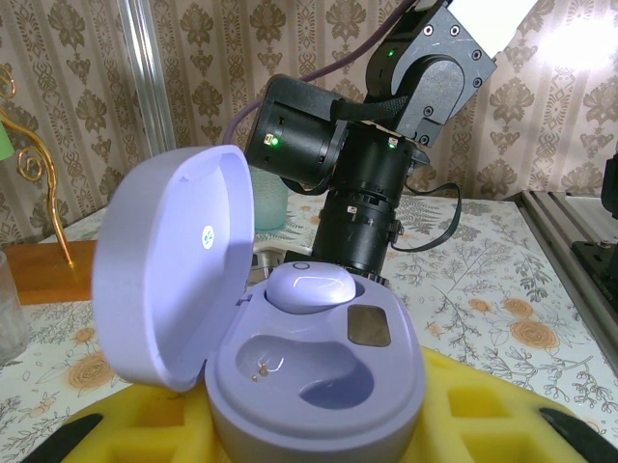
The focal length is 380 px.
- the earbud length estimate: 0.8 inches
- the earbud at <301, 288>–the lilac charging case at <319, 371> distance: 0.8 inches
